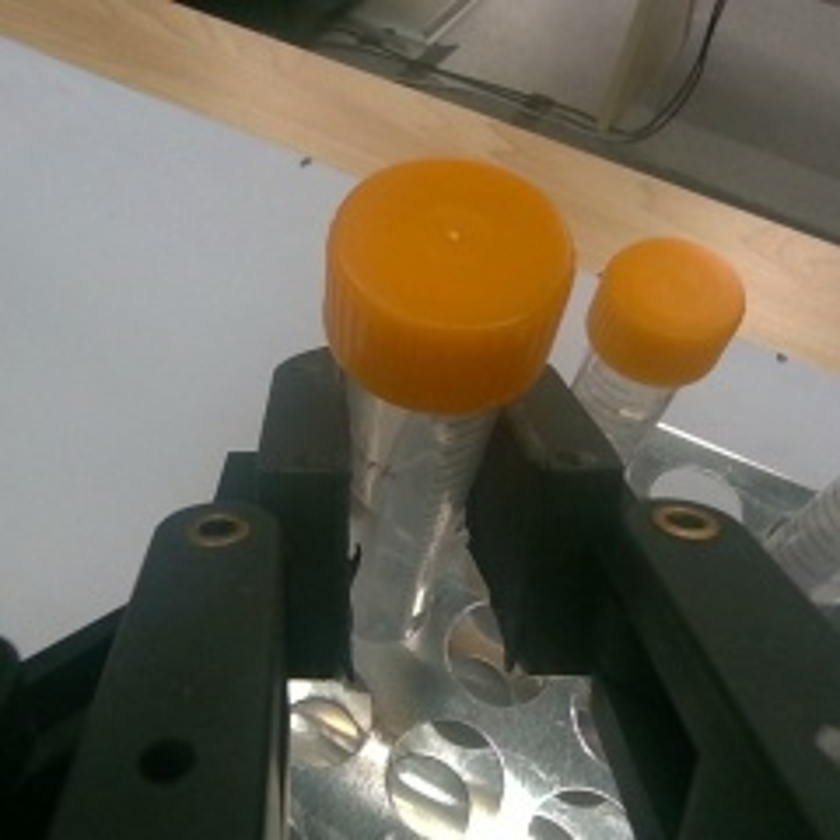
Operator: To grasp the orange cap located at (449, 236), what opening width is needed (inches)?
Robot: 0.7 inches.
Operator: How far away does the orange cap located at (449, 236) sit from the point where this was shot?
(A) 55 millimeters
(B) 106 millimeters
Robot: (A)
